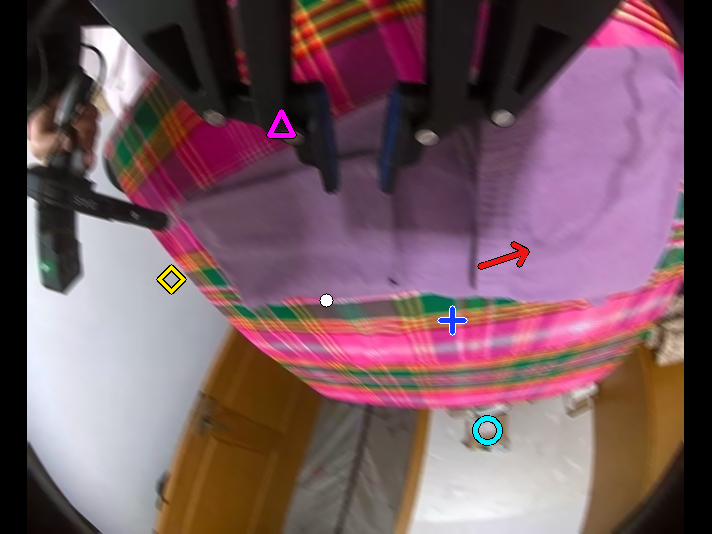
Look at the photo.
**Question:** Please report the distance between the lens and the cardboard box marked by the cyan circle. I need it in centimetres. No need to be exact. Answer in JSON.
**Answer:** {"result_cm": 84}

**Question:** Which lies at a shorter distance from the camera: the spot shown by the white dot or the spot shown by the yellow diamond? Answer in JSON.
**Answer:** {"result": "spot shown by the white dot"}

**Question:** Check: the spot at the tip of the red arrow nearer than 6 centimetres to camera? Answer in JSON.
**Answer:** {"result": false}

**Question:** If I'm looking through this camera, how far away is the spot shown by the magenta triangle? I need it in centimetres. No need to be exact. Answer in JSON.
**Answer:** {"result_cm": 7}

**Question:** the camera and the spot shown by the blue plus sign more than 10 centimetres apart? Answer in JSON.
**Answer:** {"result": true}

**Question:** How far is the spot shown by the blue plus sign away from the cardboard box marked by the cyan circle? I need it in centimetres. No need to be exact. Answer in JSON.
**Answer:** {"result_cm": 108}

